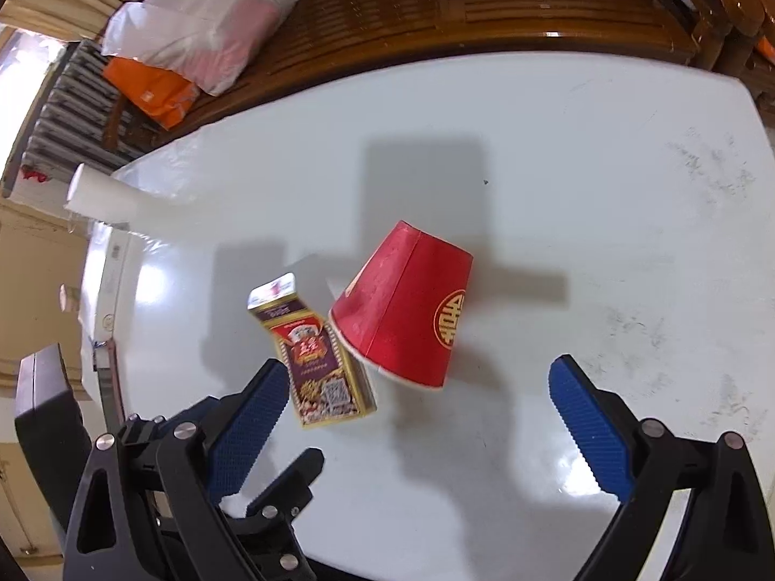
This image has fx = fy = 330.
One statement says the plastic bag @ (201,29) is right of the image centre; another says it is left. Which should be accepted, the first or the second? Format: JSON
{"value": "the second"}
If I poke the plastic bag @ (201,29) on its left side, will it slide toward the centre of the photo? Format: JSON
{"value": "yes"}
